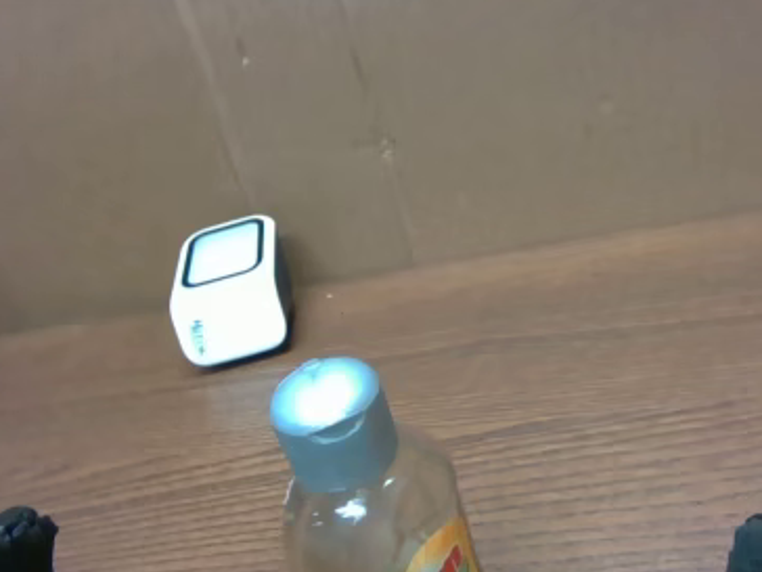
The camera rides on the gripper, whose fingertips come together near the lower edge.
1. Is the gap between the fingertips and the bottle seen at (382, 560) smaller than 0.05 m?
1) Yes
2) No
2) No
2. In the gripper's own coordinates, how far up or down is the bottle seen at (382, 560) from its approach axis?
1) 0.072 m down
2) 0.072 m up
1) 0.072 m down
